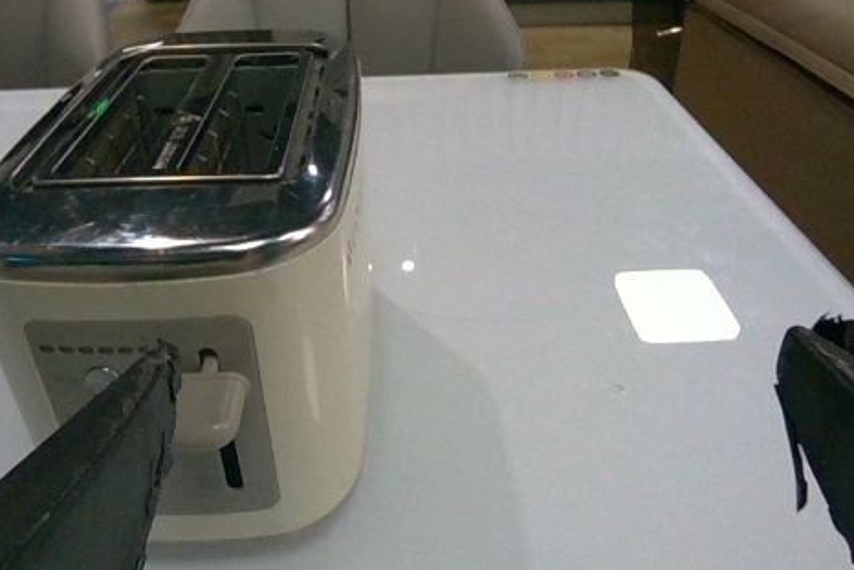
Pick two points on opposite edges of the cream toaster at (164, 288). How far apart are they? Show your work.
True size ≈ 26.8 cm
Edge pixels: (151, 43), (179, 541)
Apparent size = √((179 - 151)² + (541 - 43)²) = 499 px
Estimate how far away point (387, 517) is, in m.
0.37
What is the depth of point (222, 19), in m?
0.96
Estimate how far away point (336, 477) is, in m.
0.33
